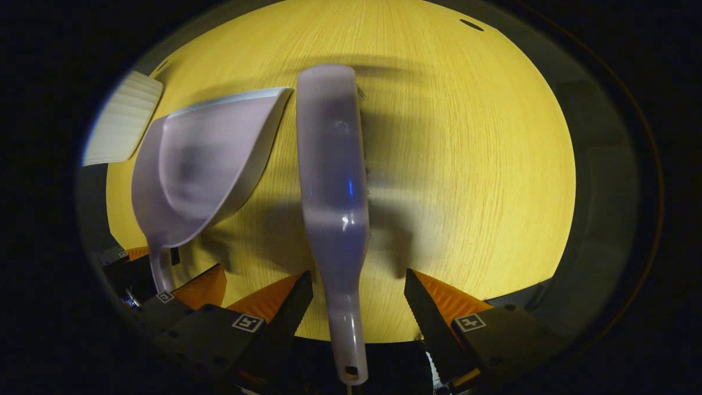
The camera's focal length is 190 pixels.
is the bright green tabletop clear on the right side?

The tabletop is a yellowish wood-look surface, not bright green, and its right side is mostly clear.

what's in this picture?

A fisheye view of a light wood-look tabletop with a pale purple dustpan and a matching hand brush on it, a whitish ribbed object at the left edge, and black and orange gripper fingers at the bottom.

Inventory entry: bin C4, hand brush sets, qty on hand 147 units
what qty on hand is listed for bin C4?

The entry lists 147 units on hand for bin C4.

Estimate depth: the dustpan at x=195, y=171. Answer in cm.

about 13.0 cm

Given 20 cm, is pixel x=219, y=146 nearer the camera than that?

yes

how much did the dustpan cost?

Can't tell the price of the dustpan from the photo.

